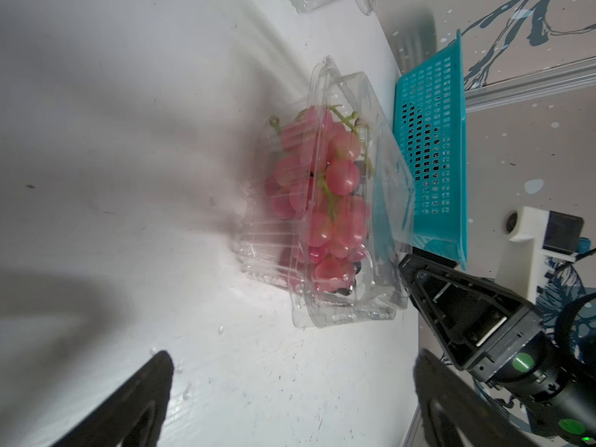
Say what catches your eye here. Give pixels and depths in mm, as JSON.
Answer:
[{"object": "turquoise basket", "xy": [431, 155], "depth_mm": 396}]

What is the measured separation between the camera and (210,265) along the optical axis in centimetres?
14.0

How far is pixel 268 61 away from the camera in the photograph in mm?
179

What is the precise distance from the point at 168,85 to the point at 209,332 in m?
0.122

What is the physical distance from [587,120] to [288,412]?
784 mm

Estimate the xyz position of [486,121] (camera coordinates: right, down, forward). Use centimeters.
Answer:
(47.8, -24.3, 64.6)

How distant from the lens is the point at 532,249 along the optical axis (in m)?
0.215

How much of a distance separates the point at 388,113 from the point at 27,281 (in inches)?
19.02

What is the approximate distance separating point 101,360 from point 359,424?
328mm

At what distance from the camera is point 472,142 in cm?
65.6

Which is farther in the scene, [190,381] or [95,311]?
[190,381]

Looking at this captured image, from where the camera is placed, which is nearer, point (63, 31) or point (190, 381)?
point (63, 31)

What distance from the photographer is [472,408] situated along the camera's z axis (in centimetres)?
6.9

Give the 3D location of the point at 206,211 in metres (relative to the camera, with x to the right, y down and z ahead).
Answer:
(-0.051, -0.006, 0.137)

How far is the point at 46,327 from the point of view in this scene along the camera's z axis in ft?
0.280

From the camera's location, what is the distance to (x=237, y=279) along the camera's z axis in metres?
0.156

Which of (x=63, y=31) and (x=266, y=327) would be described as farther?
(x=266, y=327)

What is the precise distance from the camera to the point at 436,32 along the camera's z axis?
48.5 centimetres
